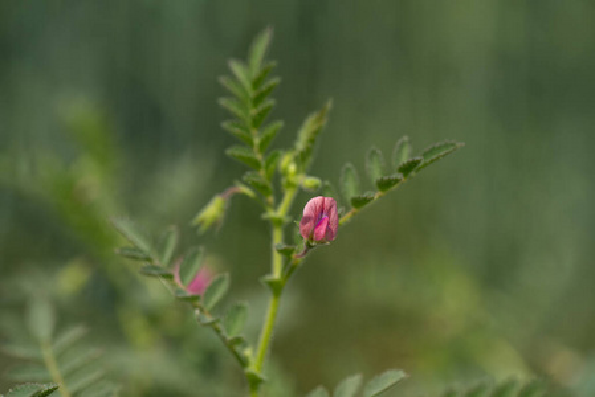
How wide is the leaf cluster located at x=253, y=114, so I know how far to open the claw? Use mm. Something like 14 mm.
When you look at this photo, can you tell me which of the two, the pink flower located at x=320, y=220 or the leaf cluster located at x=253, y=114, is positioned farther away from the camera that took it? I think the leaf cluster.
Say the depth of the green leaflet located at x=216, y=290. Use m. That's 0.272 m.
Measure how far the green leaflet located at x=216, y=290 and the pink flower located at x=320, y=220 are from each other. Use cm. About 4.5 cm apart.
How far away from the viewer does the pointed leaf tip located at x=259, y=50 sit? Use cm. It's roughly 28.5 cm from the lens.
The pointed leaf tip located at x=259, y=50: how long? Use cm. Looks like 1.2 cm.
